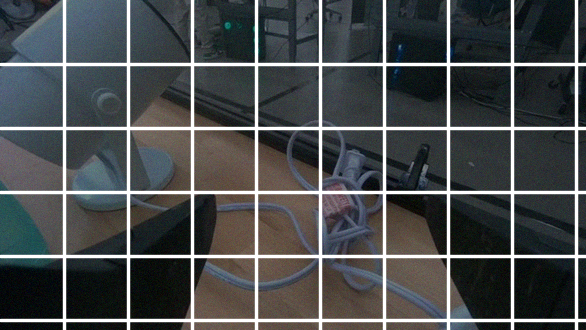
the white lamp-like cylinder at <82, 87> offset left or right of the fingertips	18 centimeters left
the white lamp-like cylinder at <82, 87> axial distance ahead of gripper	15 centimeters
